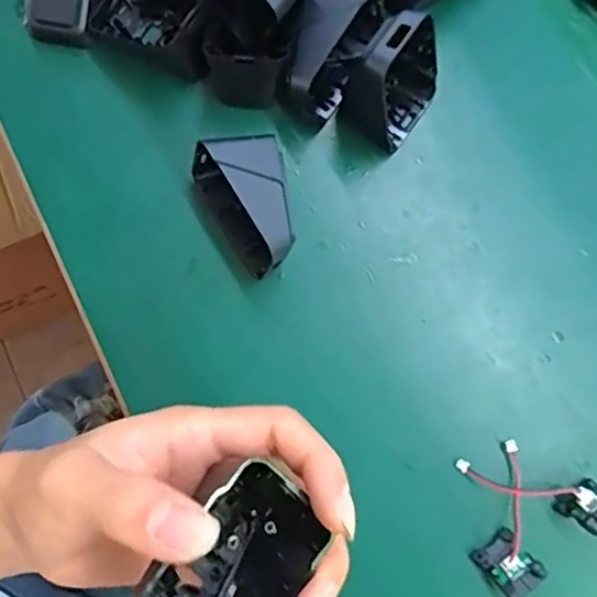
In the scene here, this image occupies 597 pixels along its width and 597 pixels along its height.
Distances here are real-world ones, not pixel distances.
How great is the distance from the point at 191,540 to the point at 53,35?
0.931 ft

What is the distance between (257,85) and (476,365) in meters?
0.177

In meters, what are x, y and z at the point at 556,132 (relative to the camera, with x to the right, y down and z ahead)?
(0.136, -0.089, 0.350)

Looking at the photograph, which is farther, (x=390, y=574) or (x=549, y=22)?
(x=549, y=22)

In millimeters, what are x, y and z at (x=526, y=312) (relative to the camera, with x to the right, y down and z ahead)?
(109, 6, 326)

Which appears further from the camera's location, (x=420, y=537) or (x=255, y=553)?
(x=420, y=537)

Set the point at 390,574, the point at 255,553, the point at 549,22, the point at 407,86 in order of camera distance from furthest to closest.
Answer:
the point at 549,22 > the point at 407,86 > the point at 390,574 > the point at 255,553

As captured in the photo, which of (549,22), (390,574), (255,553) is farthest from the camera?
(549,22)

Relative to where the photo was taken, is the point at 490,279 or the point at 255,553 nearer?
the point at 255,553

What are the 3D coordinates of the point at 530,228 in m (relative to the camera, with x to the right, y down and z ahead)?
(0.115, -0.036, 0.332)

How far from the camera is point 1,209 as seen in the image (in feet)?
2.126

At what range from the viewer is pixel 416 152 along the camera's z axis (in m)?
0.337

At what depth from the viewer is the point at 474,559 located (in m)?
0.306

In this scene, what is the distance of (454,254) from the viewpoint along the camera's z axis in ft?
1.078

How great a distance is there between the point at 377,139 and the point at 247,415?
175 millimetres

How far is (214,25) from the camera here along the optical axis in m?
0.315

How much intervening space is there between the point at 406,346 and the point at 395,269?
0.127 feet

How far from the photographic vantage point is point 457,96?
13.52 inches

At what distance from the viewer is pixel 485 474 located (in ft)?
1.021

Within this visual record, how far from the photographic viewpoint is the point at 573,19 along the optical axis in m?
0.369

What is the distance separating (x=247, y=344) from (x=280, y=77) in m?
0.137

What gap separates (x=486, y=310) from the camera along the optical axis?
1.067 ft

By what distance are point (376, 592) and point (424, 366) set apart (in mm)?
103
